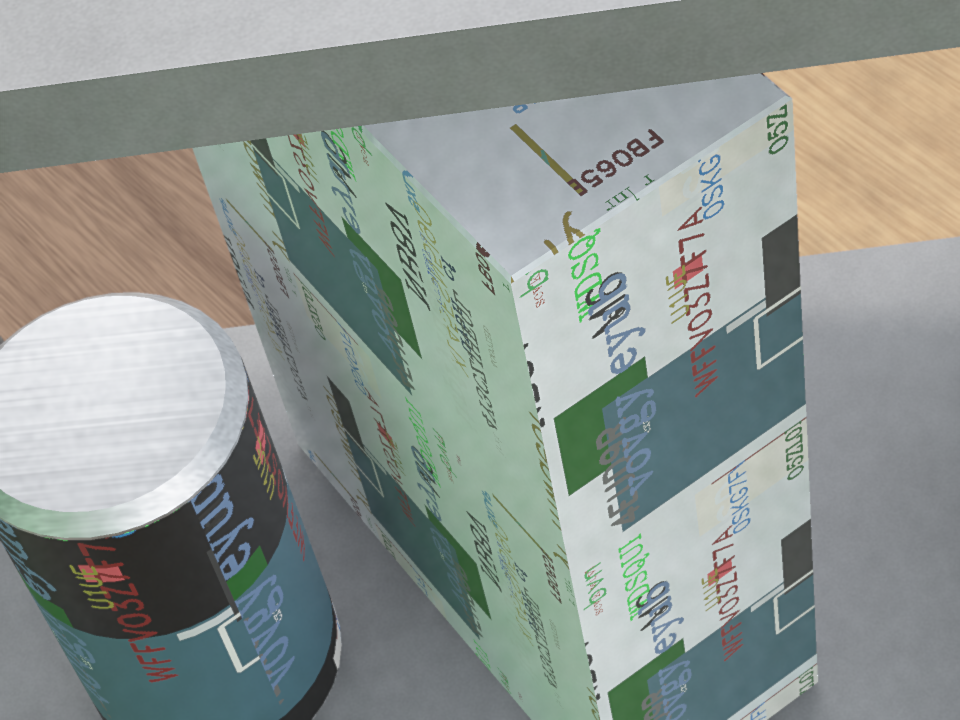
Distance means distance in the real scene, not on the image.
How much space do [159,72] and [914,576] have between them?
1.083ft

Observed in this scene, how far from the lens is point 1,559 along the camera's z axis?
64.8 centimetres

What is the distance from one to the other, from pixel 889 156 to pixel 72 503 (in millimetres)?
1876

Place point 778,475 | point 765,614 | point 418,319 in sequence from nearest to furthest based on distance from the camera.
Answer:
point 418,319 → point 778,475 → point 765,614

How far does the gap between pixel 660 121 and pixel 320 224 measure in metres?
0.100

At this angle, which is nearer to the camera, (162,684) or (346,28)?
(346,28)

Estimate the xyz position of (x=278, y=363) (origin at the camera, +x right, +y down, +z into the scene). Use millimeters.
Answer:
(-52, 1, 614)

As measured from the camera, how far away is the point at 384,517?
0.610 metres

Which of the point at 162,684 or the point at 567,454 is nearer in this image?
the point at 567,454

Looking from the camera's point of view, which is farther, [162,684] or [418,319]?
[162,684]

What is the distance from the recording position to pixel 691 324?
44.5cm

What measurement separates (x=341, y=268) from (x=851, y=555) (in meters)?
0.184

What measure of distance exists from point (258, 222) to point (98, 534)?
8.3 cm

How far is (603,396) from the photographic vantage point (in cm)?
44.3

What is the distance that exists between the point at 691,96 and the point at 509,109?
0.107 ft

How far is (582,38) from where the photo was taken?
0.331 metres

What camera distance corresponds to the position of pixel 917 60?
237.1 centimetres

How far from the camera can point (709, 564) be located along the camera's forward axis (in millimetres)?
514

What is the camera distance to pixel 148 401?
519mm

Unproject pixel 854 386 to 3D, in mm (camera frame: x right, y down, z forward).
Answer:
(102, 7, 643)

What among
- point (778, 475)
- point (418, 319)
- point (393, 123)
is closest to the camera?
point (393, 123)

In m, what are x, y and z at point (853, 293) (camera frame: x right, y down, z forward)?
(0.105, -0.019, 0.662)

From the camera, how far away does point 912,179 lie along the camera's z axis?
7.490ft
